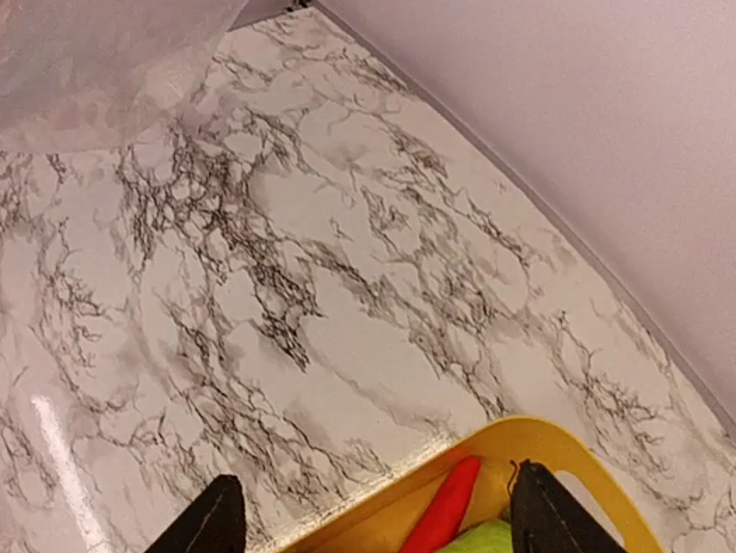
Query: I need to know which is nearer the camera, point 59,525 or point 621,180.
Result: Point 59,525
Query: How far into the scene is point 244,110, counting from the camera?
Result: Approximately 59.1 centimeters
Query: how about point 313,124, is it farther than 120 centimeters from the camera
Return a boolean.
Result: False
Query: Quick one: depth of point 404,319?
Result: Approximately 45.5 centimeters
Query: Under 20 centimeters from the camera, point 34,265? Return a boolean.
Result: False
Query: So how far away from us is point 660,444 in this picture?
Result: Approximately 39.8 centimeters
